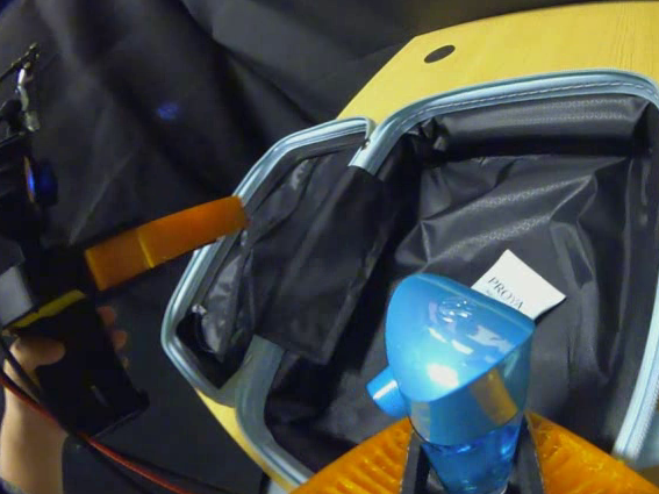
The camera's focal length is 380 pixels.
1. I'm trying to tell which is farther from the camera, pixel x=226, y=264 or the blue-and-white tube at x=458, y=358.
pixel x=226, y=264
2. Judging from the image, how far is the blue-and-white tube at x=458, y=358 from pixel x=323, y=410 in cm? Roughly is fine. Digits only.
23
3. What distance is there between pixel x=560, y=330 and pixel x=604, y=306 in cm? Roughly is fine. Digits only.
3
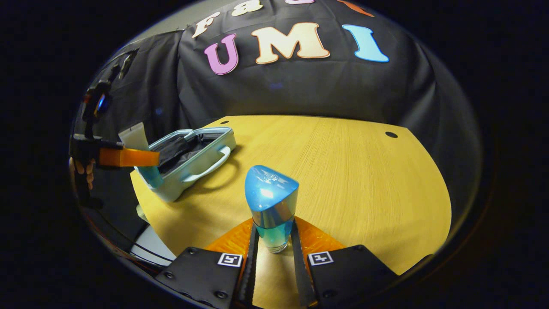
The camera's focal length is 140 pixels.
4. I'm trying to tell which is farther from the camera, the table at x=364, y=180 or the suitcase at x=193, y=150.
suitcase
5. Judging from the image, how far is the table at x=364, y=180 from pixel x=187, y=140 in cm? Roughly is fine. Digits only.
62
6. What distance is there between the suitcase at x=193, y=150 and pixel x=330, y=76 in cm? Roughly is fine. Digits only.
73
